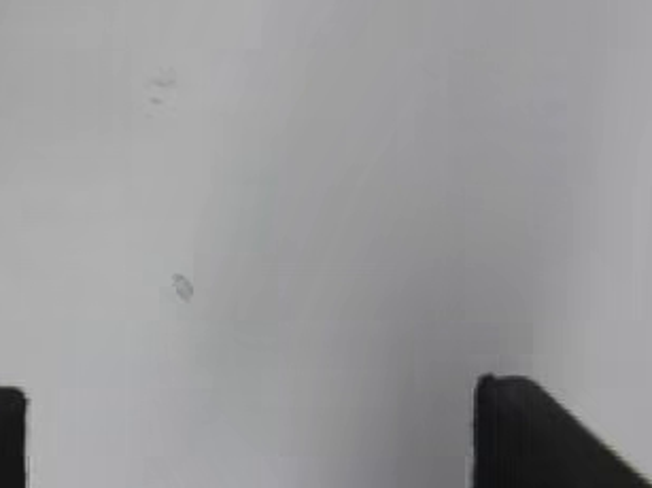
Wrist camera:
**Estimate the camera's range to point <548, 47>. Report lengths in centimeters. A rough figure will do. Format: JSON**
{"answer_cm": 45}

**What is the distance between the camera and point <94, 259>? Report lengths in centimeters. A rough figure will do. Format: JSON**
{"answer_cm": 41}

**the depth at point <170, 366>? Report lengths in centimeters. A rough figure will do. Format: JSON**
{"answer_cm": 41}

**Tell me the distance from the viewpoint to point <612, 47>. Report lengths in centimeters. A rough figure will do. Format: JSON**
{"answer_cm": 45}

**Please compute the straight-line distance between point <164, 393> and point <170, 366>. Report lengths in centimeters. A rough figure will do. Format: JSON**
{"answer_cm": 1}

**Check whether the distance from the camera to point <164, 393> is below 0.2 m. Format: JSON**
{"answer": false}

